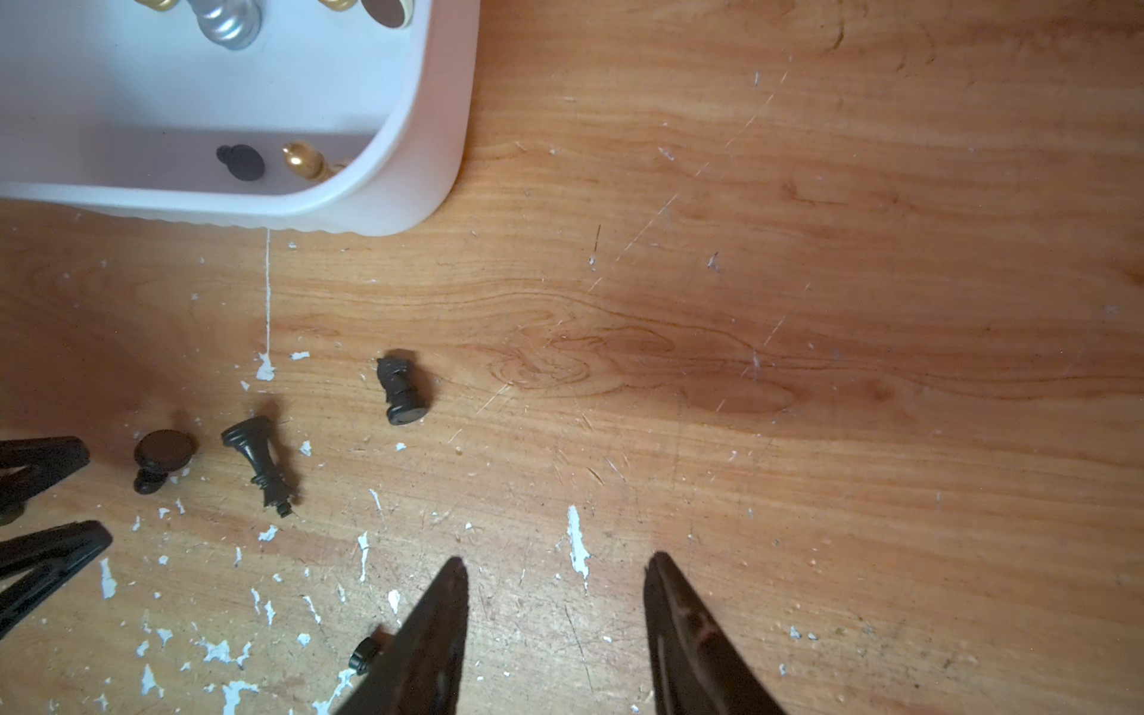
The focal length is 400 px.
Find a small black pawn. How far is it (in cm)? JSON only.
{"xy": [164, 450], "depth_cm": 19.8}
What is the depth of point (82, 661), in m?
0.21
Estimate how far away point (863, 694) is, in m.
0.16
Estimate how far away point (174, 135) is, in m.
0.22
